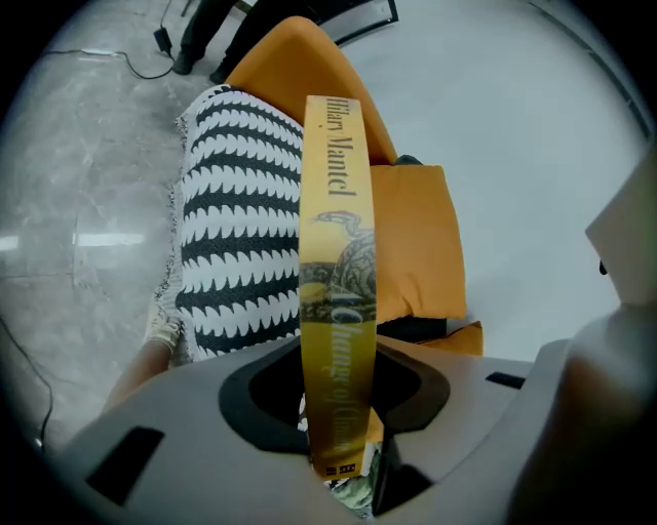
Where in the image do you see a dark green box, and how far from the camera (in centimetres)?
I can't spot any dark green box.

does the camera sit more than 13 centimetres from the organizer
This photo doesn't show any organizer.

How far off is the spot at (204, 332) from the spot at (394, 230)? Reply in plain English.
About 42.0 centimetres.

Which has the larger distance to the camera, the spot at (432, 186) or the spot at (190, 253)? Reply in plain English.
That's the spot at (432, 186).

How far from the camera would you say the book is? Reply in plain English.
About 7.6 centimetres.

